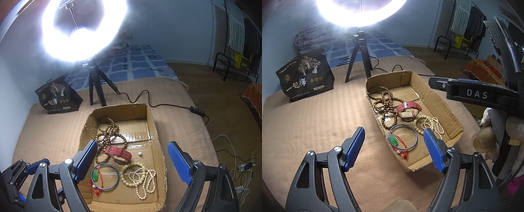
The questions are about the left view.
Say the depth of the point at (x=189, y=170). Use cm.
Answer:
The z-distance from the camera to the point at (x=189, y=170) is 6.3 cm.
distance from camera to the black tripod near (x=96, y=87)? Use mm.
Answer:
The estimated depth of the black tripod near (x=96, y=87) from the camera is 298 mm.
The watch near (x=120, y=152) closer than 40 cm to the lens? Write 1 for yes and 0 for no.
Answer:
1
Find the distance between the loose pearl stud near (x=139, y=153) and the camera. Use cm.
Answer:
In this image, the depth of the loose pearl stud near (x=139, y=153) is roughly 23.5 cm.
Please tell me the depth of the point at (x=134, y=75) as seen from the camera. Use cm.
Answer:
Looking through the camera, the point at (x=134, y=75) is about 54.3 cm away.
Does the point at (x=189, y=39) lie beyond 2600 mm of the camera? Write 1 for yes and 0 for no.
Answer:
0
